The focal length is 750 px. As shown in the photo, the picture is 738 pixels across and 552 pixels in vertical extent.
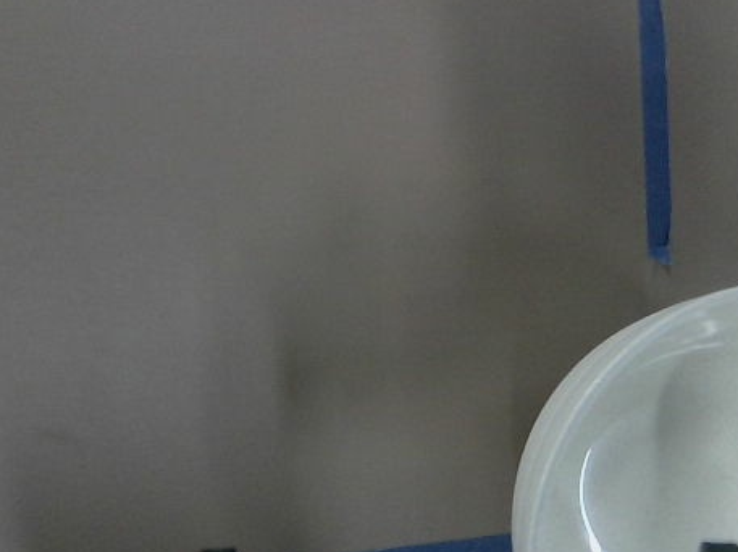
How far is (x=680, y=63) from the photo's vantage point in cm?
26.5

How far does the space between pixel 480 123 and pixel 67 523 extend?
0.618ft

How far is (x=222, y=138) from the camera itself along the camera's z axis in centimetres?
24.5

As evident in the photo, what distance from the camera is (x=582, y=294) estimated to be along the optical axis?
26.2cm

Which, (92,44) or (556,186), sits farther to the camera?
(556,186)

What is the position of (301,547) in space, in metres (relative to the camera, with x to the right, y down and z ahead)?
(-0.023, 0.092, 0.252)

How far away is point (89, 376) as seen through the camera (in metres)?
0.242

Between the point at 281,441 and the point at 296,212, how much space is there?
76mm

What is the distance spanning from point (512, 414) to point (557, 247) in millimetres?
61

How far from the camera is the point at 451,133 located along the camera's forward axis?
10.02 inches

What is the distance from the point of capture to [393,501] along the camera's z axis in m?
0.255

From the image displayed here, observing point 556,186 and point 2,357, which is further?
point 556,186

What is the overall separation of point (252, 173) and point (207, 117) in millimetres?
23

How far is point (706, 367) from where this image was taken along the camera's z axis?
0.267 meters

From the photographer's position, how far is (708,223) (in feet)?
0.879

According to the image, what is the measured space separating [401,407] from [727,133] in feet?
0.507

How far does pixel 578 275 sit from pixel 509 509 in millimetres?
86

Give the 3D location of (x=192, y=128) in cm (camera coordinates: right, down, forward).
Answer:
(-5.6, -4.7, 24.4)

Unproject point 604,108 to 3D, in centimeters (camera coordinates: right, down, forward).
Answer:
(8.3, -5.9, 26.2)

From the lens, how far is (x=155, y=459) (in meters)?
0.245
